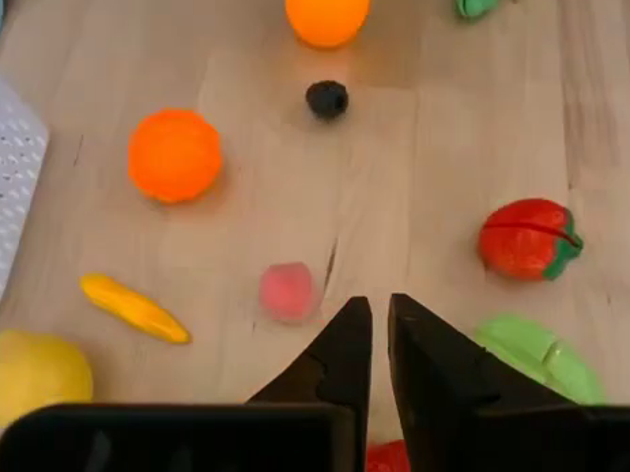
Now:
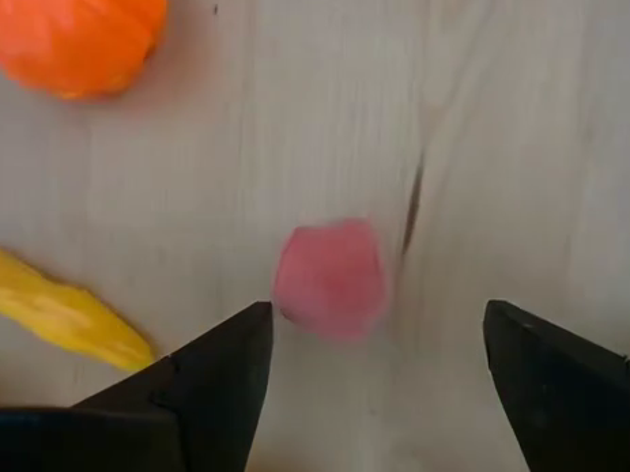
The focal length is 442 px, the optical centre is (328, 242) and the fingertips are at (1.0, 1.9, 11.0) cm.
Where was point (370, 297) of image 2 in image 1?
[306, 300]
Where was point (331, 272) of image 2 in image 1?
[287, 285]
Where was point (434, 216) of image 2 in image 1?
[341, 267]
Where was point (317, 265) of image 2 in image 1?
[280, 283]
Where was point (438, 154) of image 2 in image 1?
[344, 238]
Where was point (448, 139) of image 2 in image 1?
[349, 232]
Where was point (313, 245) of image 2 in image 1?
[279, 273]
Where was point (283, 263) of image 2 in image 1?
[263, 281]
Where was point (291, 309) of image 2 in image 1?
[267, 305]
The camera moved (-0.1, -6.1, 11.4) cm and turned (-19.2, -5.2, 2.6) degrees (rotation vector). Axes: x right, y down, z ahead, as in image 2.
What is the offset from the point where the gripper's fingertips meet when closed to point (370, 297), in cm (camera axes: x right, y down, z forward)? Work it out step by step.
Match in image 1: (306, 300)
Lens distortion: small
Without the rotation = (306, 300) rotated by (19.2, 5.2, -2.6) degrees = (346, 150)
Disparity in y = 150 - 297 = -147 px
Pixels from centre = 150 - 242 = -92 px
Depth = (focal length * move down - pixels from centre * move ahead) / disparity = (442 * (-6.1) - (-92) * 11.4) / (-147) = (-2696.2 - (-1048.8)) / (-147) = -1647.4 / (-147) = 11.2 cm
Right of the camera = (x - centre x) * depth / focal length = (370 - 328) * 11.2 / 442 = 1.1 cm
Down from the camera = (y - centre y) * depth / focal length = (297 - 242) * 11.2 / 442 = 1.4 cm
Offset = (right, down, depth) - fingertips = (1.1, 1.4, 11.2) - (1.0, 1.9, 11.0) = (0.1, -0.5, 0.2) cm
Would the fingertips close on that exact spot? yes
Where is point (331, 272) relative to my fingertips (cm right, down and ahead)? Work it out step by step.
Match in image 1: (287, 285)
Lens distortion: small
Without the rotation = (287, 285) rotated by (19.2, 5.2, -2.6) degrees = (326, 136)
Disparity in y = 136 - 272 = -136 px
Pixels from centre = 136 - 242 = -106 px
Depth = (focal length * move down - pixels from centre * move ahead) / disparity = (442 * (-6.1) - (-106) * 11.4) / (-136) = (-2696.2 - (-1208.4)) / (-136) = -1487.8 / (-136) = 10.9 cm
Right of the camera = (x - centre x) * depth / focal length = (331 - 328) * 10.9 / 442 = 0.1 cm
Down from the camera = (y - centre y) * depth / focal length = (272 - 242) * 10.9 / 442 = 0.7 cm
Offset = (right, down, depth) - fingertips = (0.1, 0.7, 10.9) - (1.0, 1.9, 11.0) = (-0.9, -1.2, -0.1) cm
Would the fingertips close on that exact spot? maybe
